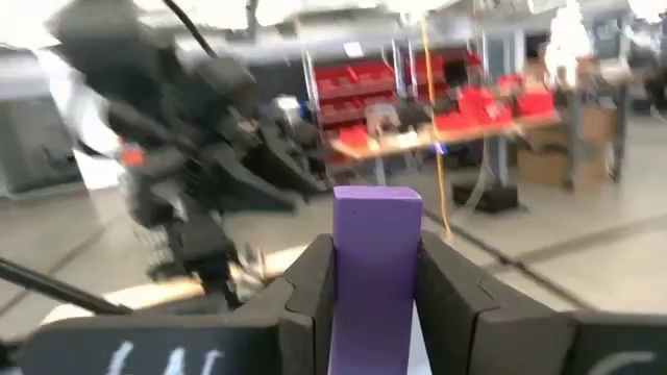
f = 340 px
Query: Camera distance of the purple block at 376,265?
(A) 9.7 centimeters
(B) 5.2 centimeters
Result: (A)
Query: Please tell me the depth of point 150,295 as seen from the camera.
(A) 13.8 centimeters
(B) 64.8 centimeters
(C) 140.3 centimeters
(D) 29.9 centimeters
Result: (B)
Query: Out of point 285,52 and point 278,280, which is closer in?
(A) point 285,52
(B) point 278,280
Result: (B)
